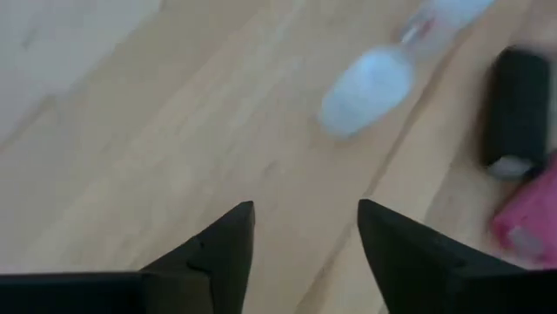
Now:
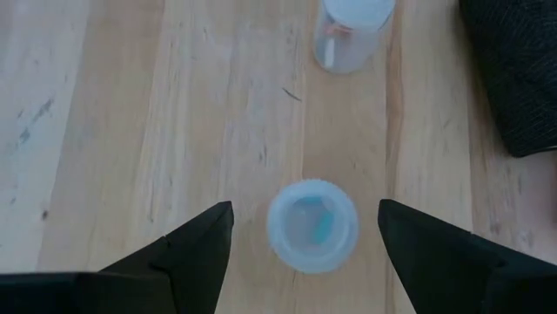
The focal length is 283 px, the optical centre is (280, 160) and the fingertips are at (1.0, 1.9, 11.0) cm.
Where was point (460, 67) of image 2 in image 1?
[476, 103]
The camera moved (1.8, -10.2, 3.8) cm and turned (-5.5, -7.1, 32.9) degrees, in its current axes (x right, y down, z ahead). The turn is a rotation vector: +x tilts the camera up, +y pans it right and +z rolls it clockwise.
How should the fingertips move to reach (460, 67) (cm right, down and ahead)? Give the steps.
Same point in image 1: (476, 103)
Lens distortion: small
Without the rotation = (476, 103) rotated by (5.5, 7.1, -32.9) degrees = (459, -54)
Shift in y = -54 - 67 = -121 px
Pixels from centre = -54 - 160 = -214 px
Depth = (focal length * move down - pixels from centre * move ahead) / shift = (283 * (-10.2) - (-214) * 3.8) / (-121) = (-2886.6 - (-813.2)) / (-121) = -2073.4 / (-121) = 17.1 cm
Right of the camera ~ 11.0 cm
Down from the camera ~ -5.7 cm
From the fingertips = (right, down, depth) - fingertips = (11.0, -5.7, 17.1) - (1.0, 1.9, 11.0) = (10.0, -7.6, 6.1) cm
Between the fingers? no
